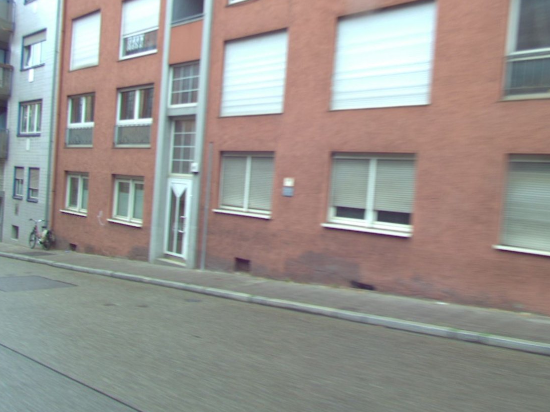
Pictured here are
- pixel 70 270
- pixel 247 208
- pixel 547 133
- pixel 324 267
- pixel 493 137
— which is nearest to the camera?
pixel 547 133

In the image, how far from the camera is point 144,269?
43.9 feet

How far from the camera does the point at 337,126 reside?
10.0 meters

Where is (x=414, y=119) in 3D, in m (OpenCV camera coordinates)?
(2.53, -1.52, 8.92)

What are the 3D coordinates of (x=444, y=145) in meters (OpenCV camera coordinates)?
(2.94, -1.02, 8.53)

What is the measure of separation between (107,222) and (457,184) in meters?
11.7

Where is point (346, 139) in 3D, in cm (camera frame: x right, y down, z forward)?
(144, -129, 994)

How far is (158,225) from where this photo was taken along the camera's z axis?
14307 mm

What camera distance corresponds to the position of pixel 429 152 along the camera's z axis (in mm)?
8743

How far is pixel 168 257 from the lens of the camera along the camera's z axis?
47.2ft

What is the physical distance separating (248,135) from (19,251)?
445 inches

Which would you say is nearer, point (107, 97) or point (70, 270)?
point (70, 270)

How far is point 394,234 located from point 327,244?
1538mm

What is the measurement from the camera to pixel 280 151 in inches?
439

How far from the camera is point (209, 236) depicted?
504 inches

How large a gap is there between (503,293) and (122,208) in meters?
12.0

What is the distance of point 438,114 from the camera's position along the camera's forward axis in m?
8.58

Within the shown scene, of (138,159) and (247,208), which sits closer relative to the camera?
(247,208)

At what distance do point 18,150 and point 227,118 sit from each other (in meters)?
13.5

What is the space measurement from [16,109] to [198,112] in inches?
510

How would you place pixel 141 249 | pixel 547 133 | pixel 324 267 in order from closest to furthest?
pixel 547 133, pixel 324 267, pixel 141 249

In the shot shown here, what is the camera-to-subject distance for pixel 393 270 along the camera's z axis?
914 cm
